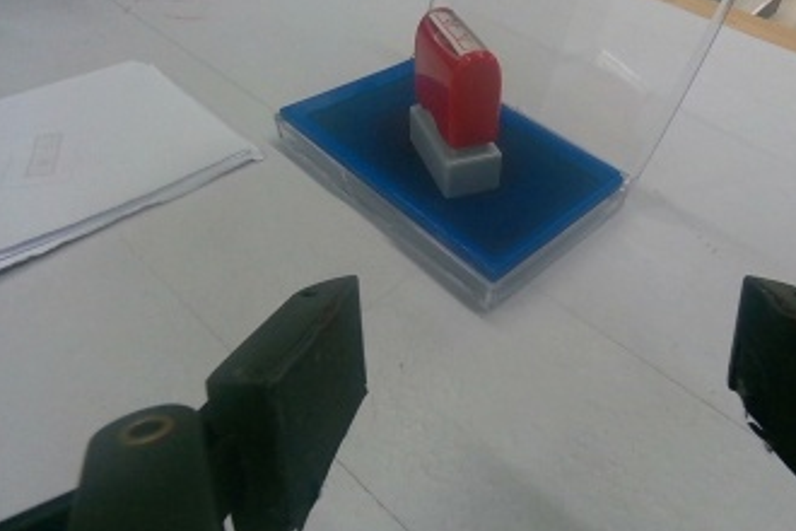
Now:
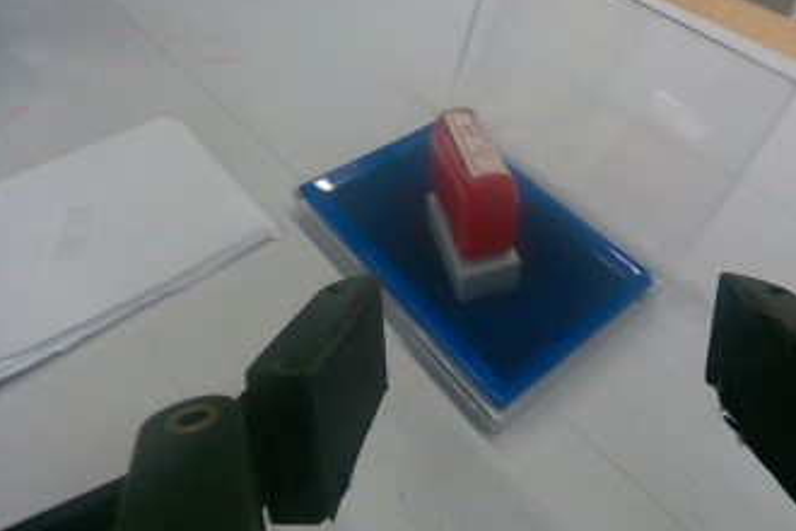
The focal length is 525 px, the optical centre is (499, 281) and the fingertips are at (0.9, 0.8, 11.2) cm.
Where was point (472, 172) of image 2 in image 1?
[459, 51]
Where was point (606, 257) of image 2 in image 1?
[578, 163]
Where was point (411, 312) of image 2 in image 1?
[400, 206]
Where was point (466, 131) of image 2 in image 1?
[450, 24]
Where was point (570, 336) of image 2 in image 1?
[552, 223]
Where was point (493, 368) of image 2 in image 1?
[482, 247]
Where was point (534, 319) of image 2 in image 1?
[517, 210]
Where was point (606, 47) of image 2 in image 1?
out of view
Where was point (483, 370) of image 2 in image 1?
[473, 249]
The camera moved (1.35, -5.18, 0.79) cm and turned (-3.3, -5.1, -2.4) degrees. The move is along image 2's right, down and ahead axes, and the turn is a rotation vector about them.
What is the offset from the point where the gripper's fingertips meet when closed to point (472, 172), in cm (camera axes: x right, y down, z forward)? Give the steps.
In image 1: (459, 51)
Lens distortion: small
Corrected for the turn = (459, 51) rotated by (3.3, 5.1, 2.4) degrees = (516, 14)
Shift in y = 14 − 172 = -158 px
Pixels from centre = 14 − 281 = -267 px
Depth = (focal length × move down − pixels from centre × move ahead) ÷ shift = (525 × (-5.18) − (-267) × 0.79) ÷ (-158) = (-2719.5 − (-210.93)) ÷ (-158) = -2508.57 ÷ (-158) = 15.9 cm
Right of the camera = (x − centre x) × depth ÷ focal length = (472 − 499) × 15.9 ÷ 525 = -0.8 cm
Down from the camera = (y − centre y) × depth ÷ focal length = (172 − 281) × 15.9 ÷ 525 = -3.3 cm
Offset = (right, down, depth) − fingertips = (-0.8, -3.3, 15.9) − (0.9, 0.8, 11.2) = (-1.7, -4.1, 4.7) cm
If I closed now, would that point be between the fingertips? no
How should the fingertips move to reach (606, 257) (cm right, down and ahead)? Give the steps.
In image 1: (578, 163)
Lens distortion: small
Corrected for the turn = (578, 163) rotated by (3.3, 5.1, 2.4) degrees = (634, 133)
Shift in y = 133 − 257 = -124 px
Pixels from centre = 133 − 281 = -148 px
Depth = (focal length × move down − pixels from centre × move ahead) ÷ shift = (525 × (-5.18) − (-148) × 0.79) ÷ (-124) = (-2719.5 − (-116.92)) ÷ (-124) = -2602.58 ÷ (-124) = 21.0 cm
Right of the camera = (x − centre x) × depth ÷ focal length = (606 − 499) × 21.0 ÷ 525 = 4.3 cm
Down from the camera = (y − centre y) × depth ÷ focal length = (257 − 281) × 21.0 ÷ 525 = -1.0 cm
Offset = (right, down, depth) − fingertips = (4.3, -1.0, 21.0) − (0.9, 0.8, 11.2) = (3.4, -1.8, 9.8) cm
If I closed now, would that point be between the fingertips? no
